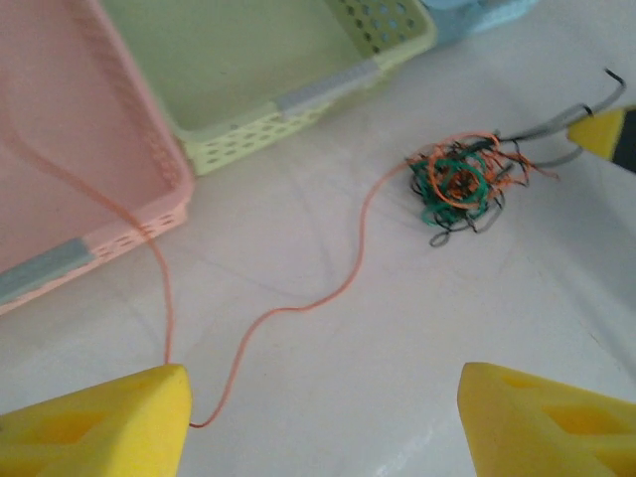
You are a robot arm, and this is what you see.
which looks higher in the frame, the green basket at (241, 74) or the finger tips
the green basket at (241, 74)
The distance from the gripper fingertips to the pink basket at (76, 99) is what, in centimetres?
30.3
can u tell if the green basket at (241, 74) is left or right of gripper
left
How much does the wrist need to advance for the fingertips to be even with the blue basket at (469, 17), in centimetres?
32.8
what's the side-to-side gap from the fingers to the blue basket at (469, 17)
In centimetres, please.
13.1 to the right
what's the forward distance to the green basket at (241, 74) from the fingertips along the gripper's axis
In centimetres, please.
28.8
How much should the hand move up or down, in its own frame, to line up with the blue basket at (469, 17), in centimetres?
10.0 up
